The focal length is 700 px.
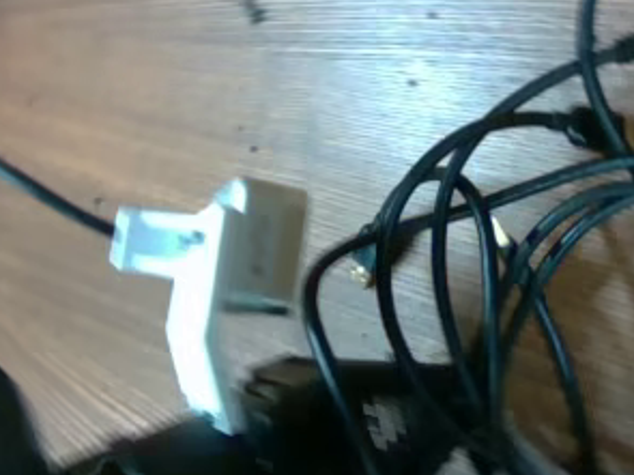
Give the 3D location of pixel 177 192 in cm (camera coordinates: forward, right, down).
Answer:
(42.5, -8.2, -2.7)

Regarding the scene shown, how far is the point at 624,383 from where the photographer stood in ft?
0.823

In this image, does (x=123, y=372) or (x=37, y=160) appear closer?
(x=123, y=372)

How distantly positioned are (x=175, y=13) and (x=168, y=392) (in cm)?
22.8

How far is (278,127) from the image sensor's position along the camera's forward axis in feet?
1.216

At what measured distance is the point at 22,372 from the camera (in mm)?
550

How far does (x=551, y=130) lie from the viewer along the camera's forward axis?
271 mm

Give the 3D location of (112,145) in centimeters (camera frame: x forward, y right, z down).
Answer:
(47.0, -13.3, -6.0)

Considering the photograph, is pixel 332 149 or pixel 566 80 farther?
pixel 332 149

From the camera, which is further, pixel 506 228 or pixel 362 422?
pixel 506 228

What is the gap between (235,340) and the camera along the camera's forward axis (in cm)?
39.0

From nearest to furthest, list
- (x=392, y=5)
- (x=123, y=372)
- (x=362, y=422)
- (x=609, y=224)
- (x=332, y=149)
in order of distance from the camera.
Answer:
(x=362, y=422) < (x=609, y=224) < (x=392, y=5) < (x=332, y=149) < (x=123, y=372)

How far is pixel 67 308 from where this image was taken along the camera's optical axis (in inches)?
19.96

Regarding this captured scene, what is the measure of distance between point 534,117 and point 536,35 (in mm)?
34

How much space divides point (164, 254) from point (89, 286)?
28.0cm

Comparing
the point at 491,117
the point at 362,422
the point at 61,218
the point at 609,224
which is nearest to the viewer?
the point at 362,422

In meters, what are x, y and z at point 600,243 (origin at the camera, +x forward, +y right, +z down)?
(0.257, 0.108, 0.002)

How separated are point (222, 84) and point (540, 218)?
205 mm

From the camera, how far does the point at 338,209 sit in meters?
0.343

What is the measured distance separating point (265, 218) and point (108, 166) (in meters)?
0.281

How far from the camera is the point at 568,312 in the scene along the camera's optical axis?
0.265 meters

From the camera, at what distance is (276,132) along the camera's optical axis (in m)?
0.372

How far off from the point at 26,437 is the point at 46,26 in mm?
454
